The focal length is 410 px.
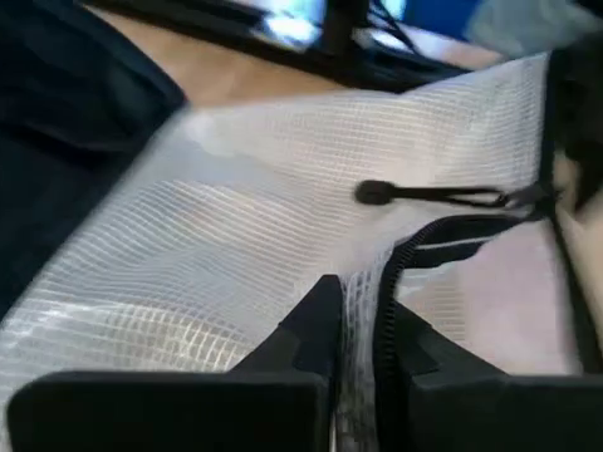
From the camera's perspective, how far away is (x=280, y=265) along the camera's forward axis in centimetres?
25.2

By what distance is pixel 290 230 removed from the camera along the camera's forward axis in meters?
0.268

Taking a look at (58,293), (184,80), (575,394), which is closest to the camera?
(575,394)

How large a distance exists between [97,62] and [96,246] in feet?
0.526

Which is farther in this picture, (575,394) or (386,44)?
(386,44)

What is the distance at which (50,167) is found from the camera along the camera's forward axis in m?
0.295

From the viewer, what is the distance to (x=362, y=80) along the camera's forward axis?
1.366 feet

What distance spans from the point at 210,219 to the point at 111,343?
0.326 ft

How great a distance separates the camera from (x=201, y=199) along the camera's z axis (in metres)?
0.270

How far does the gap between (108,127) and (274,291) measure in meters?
0.192

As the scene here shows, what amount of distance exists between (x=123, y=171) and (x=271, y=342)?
0.253 metres

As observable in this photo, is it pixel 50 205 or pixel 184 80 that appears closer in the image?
pixel 50 205

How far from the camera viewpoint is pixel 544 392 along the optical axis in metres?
0.034

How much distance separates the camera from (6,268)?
0.229 meters

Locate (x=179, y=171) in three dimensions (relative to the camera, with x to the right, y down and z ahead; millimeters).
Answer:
(-86, -38, 285)

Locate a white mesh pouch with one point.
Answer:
(268, 226)

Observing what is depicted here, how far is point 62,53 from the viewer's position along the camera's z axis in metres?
0.314

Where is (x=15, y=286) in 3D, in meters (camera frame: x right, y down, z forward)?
(-0.156, 0.033, 0.218)
